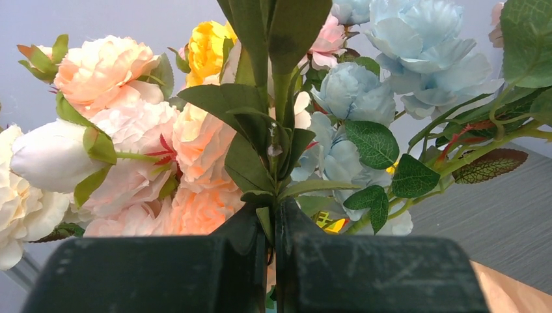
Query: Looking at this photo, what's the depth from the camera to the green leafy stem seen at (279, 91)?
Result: Its depth is about 95 millimeters.
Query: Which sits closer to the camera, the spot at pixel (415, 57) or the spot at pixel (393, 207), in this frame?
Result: The spot at pixel (415, 57) is nearer the lens.
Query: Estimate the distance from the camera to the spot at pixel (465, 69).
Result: About 169 millimeters.
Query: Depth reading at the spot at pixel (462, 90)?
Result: Depth: 175 millimeters.
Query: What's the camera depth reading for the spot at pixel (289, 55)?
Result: Depth: 88 millimeters.
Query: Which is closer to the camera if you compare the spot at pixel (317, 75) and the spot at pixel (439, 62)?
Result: The spot at pixel (439, 62).
